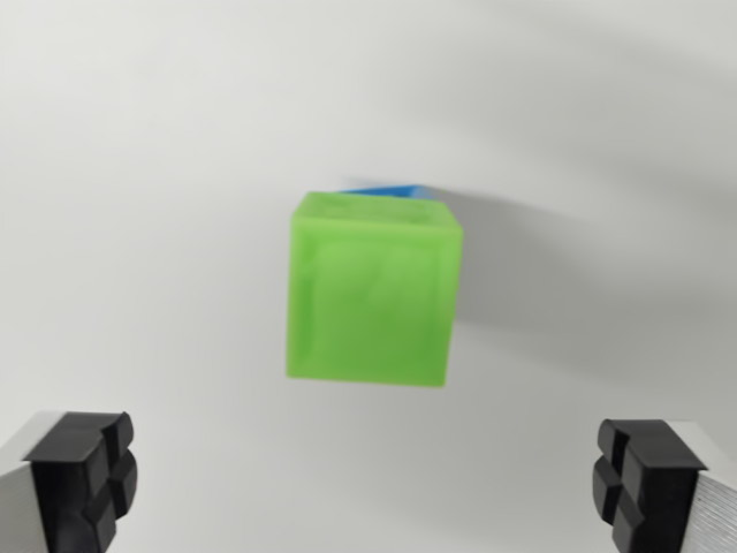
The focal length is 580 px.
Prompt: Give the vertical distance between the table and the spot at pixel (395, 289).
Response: 96 millimetres.

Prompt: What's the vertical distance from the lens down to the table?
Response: 276 millimetres.

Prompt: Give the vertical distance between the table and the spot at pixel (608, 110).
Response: 0 millimetres.

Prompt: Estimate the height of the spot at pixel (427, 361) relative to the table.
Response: 96 millimetres.

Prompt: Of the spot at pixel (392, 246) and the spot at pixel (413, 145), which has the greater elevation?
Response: The spot at pixel (392, 246).

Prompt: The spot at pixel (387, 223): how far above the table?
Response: 92 millimetres.

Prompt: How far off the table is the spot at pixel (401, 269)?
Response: 96 millimetres.

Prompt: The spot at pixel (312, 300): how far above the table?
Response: 97 millimetres.

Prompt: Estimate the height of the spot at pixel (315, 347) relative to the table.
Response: 97 millimetres.

